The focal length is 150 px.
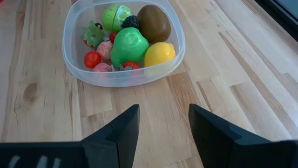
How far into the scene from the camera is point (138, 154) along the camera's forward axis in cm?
18.3

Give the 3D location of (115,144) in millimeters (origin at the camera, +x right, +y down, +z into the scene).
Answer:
(-14, 22, 57)

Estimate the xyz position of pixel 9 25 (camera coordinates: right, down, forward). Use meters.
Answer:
(-0.262, -0.108, 0.276)

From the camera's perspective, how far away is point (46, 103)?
0.686ft

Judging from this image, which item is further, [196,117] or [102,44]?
[102,44]

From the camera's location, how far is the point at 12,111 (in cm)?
20.1

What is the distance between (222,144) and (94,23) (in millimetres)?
255

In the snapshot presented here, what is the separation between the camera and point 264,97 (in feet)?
0.75

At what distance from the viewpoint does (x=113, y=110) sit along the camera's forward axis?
0.684 ft

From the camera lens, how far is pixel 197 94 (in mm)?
226

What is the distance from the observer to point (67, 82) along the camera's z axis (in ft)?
0.74

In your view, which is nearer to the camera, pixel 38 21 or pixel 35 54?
pixel 35 54

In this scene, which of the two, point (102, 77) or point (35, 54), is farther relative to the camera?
point (35, 54)

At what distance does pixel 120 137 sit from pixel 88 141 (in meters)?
0.01

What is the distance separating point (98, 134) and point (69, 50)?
0.19 meters

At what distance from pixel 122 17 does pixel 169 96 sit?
5.51 inches

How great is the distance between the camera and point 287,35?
0.973 ft
